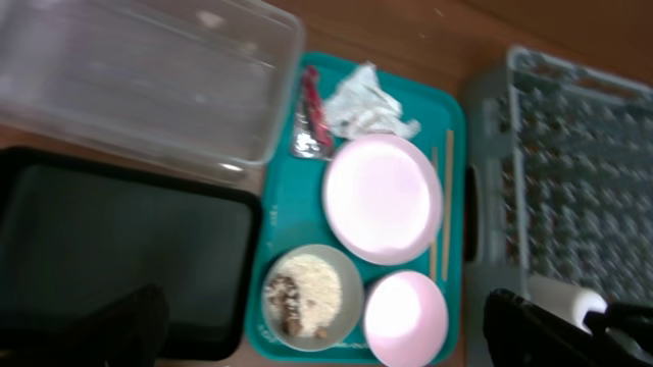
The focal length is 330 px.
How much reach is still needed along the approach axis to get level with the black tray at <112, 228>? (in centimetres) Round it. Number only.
24

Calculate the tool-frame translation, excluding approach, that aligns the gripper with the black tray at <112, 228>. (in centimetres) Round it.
left: 24; down: 13

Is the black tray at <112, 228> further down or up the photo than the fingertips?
up

